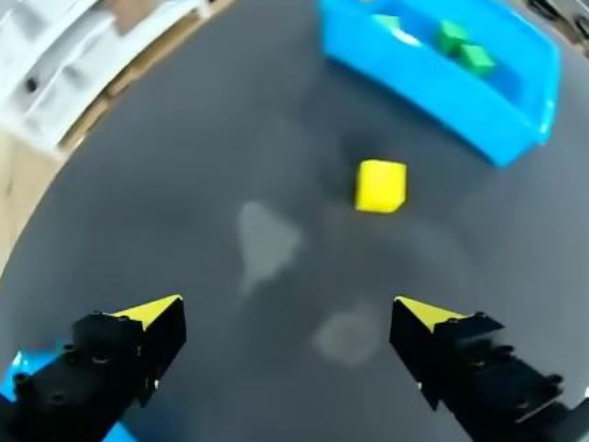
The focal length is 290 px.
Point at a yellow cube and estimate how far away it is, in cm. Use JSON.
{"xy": [380, 185], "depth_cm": 20.1}
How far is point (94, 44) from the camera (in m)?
0.968
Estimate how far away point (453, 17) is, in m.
0.259
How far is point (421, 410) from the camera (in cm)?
17.0
